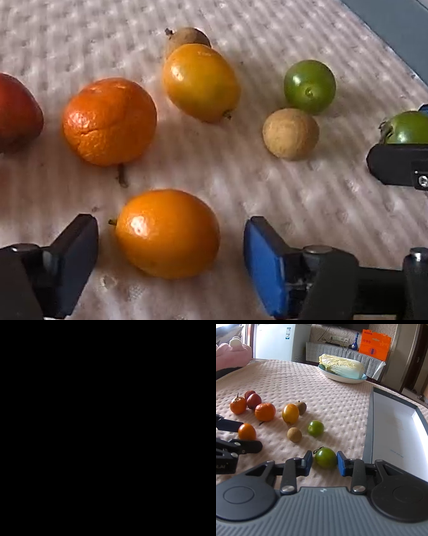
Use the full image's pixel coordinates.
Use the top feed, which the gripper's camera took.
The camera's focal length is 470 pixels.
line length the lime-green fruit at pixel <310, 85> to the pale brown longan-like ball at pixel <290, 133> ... 3.6 centimeters.
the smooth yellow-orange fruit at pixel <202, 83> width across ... 3.9 centimeters.
